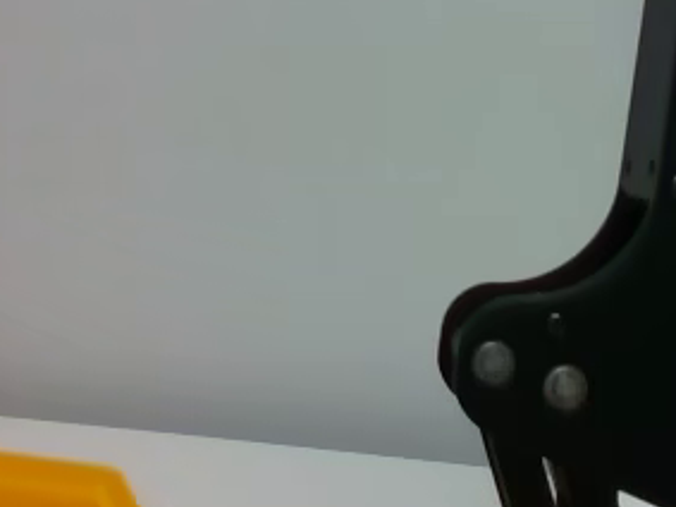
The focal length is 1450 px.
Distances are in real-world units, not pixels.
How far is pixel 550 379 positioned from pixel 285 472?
23.73 inches

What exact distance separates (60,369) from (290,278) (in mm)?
147

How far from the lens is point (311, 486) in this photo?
2.483 feet

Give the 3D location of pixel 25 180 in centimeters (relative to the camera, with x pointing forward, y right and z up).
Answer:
(84.0, -17.7, 4.2)

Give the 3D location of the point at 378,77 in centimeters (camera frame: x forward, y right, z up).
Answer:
(79.1, 2.2, 9.6)

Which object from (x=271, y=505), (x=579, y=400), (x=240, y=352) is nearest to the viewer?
(x=579, y=400)

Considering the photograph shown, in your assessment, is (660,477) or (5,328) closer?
(660,477)

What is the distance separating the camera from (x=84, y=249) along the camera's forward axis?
844 millimetres

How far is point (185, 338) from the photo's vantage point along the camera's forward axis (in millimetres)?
848

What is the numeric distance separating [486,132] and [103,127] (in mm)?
215

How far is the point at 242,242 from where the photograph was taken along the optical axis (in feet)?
2.71

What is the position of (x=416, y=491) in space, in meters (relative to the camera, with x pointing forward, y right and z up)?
(0.755, 0.041, -0.122)

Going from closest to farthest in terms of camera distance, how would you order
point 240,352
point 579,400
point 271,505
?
1. point 579,400
2. point 271,505
3. point 240,352

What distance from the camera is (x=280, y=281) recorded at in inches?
32.65

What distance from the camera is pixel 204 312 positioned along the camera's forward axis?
2.762 ft

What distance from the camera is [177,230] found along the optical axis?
0.83 metres

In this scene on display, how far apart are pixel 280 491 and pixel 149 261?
16.5cm

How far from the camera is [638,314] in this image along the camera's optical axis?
0.18m

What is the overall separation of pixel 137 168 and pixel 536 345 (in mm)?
665

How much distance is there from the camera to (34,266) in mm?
851

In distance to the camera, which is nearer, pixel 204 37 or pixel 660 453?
pixel 660 453

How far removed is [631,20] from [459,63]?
0.10 meters
